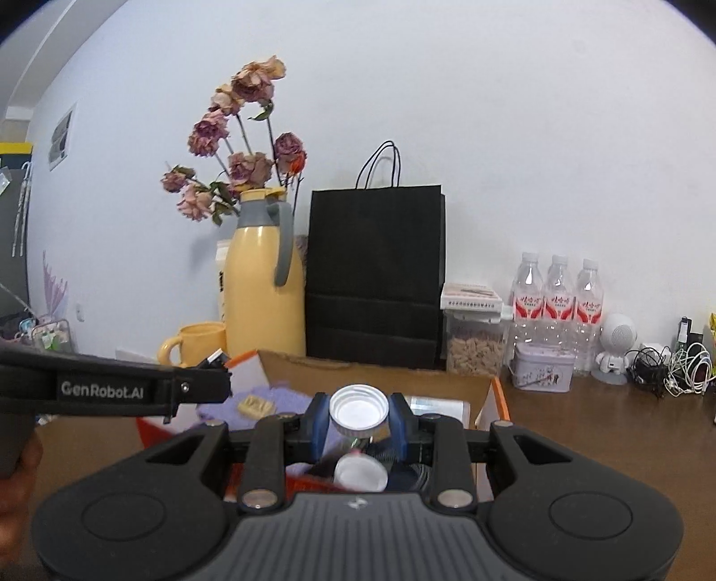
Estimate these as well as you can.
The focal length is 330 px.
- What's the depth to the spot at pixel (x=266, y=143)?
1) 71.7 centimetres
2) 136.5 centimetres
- 1)
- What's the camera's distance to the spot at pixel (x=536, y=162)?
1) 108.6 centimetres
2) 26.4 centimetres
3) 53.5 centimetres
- 3)
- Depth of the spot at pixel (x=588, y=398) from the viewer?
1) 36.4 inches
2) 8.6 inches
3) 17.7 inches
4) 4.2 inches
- 3)
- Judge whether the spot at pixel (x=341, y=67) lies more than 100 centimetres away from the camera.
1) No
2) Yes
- 1)
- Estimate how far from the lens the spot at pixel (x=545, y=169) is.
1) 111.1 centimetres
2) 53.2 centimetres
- 2)
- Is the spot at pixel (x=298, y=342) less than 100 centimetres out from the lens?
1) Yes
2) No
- 1)
